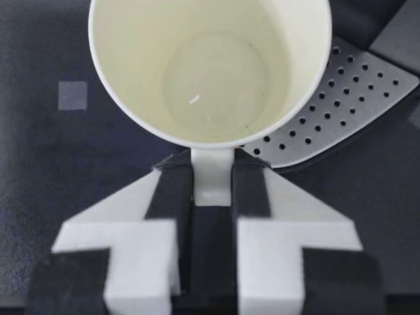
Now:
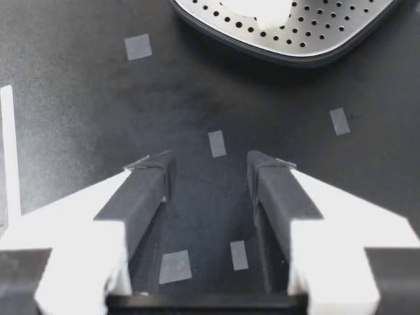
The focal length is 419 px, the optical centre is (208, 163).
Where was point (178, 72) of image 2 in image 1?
[113, 138]
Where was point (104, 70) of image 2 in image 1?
[27, 117]
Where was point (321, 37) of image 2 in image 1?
[283, 144]
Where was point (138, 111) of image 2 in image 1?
[56, 177]
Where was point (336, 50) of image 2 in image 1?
[295, 167]
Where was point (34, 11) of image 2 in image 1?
out of view
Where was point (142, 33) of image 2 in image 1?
[80, 80]
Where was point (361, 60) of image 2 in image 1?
[330, 169]
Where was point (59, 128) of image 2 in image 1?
out of view
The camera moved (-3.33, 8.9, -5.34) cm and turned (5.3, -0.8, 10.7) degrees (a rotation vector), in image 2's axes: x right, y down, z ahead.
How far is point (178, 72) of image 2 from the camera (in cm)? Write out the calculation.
Match in image 1: (113, 138)
Lens distortion: small
With the camera's turn undone = (113, 138) rotated by (-5.3, 0.8, -10.7) degrees = (120, 194)
Shift in y = 194 - 72 = 122 px
Pixels from centre = 194 - 163 = 31 px
Depth = (focal length * move down - pixels from centre * move ahead) / shift = (419 * 8.9 - 31 * (-5.34)) / 122 = (3729.1 - (-165.54)) / 122 = 3894.64 / 122 = 31.9 cm
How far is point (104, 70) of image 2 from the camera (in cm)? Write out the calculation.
Match in image 1: (27, 117)
Lens distortion: small
With the camera's turn undone = (27, 117) rotated by (-5.3, 0.8, -10.7) degrees = (33, 189)
Shift in y = 189 - 70 = 119 px
Pixels from centre = 189 - 163 = 26 px
Depth = (focal length * move down - pixels from centre * move ahead) / shift = (419 * 8.9 - 26 * (-5.34)) / 119 = (3729.1 - (-138.84)) / 119 = 3867.94 / 119 = 32.5 cm
